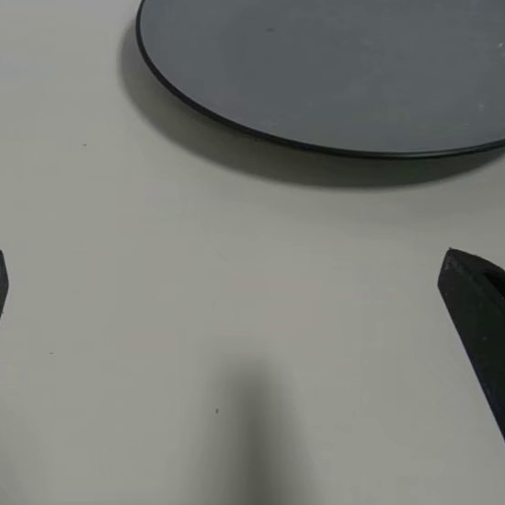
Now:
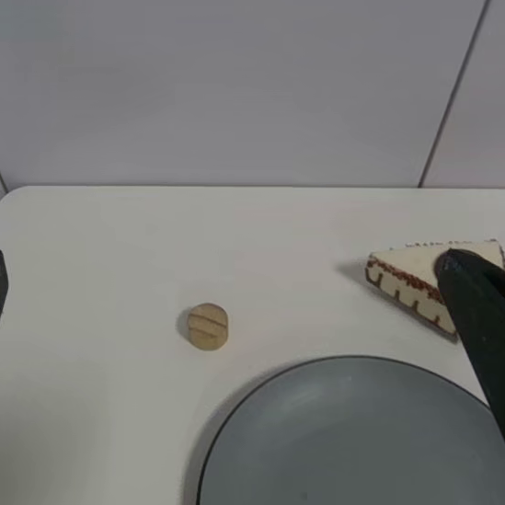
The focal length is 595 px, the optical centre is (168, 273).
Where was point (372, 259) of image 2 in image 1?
out of view
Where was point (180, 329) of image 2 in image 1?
out of view
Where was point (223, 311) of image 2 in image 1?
out of view
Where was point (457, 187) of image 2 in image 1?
out of view
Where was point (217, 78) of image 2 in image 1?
out of view
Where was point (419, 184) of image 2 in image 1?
out of view
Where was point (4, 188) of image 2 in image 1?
out of view
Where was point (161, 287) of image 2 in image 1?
out of view
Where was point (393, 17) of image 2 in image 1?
out of view
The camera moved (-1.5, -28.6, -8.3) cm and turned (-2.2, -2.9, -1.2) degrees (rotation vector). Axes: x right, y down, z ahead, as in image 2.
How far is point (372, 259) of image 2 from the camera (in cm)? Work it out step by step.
In image 1: out of view, so can't triangulate
Depth by eye ≈ 47.0 cm
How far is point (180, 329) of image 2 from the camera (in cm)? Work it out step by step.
In image 1: out of view, so can't triangulate
Depth by eye ≈ 48.0 cm
